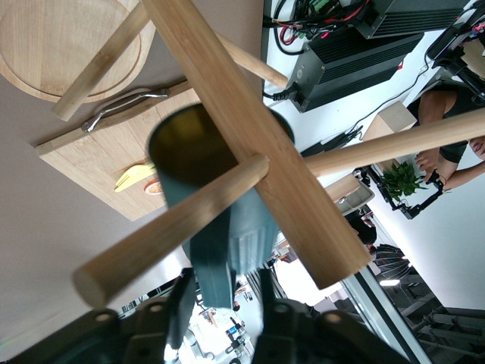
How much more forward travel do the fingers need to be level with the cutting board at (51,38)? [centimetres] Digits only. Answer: 10.8
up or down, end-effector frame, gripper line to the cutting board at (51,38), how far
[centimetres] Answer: 18.3 up
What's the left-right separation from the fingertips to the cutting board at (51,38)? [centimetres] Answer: 16.0 left
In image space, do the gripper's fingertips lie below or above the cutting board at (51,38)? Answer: below
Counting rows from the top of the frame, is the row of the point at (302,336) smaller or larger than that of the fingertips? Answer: larger
